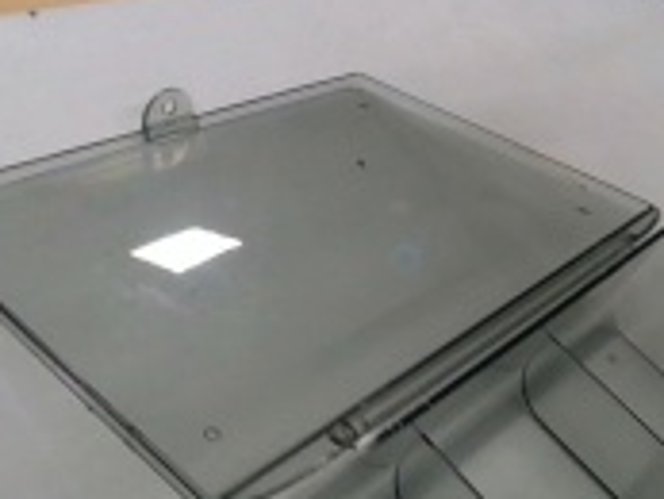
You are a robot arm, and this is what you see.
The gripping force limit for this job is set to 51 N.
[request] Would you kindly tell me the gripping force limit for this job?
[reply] The gripping force limit for this job is 51 N.
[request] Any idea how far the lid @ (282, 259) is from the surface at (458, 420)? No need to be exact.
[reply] about 69 millimeters
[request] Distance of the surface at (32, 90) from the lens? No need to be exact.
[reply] about 258 millimeters
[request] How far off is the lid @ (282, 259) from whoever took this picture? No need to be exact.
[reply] about 249 millimeters
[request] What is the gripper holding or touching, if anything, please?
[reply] Nothing that can be seen.
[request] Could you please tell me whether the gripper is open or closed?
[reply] No gripper is visible.
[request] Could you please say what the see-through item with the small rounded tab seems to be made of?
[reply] It seems to be made of clear, smoky grey plastic.
